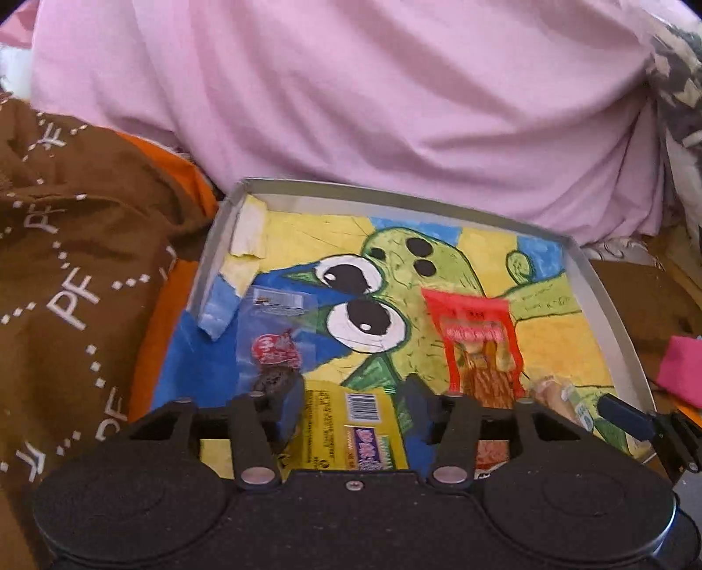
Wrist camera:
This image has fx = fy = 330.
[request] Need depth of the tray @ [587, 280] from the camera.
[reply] roughly 27.4 centimetres
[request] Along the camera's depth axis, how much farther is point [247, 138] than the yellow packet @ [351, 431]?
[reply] roughly 10.2 centimetres
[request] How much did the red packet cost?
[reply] I can't tell its price from the photo.
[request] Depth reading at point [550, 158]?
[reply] roughly 29.4 centimetres
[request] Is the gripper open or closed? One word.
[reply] Open
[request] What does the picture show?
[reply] A black gripper is in front of a shallow tray with a painted cartoon creature and several snack-like packets in it, surrounded by pink and brown fabric.
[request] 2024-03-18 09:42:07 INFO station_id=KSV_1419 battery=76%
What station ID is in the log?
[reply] The station ID in the log is KSV_1419.
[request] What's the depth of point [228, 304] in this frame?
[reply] roughly 19.5 centimetres
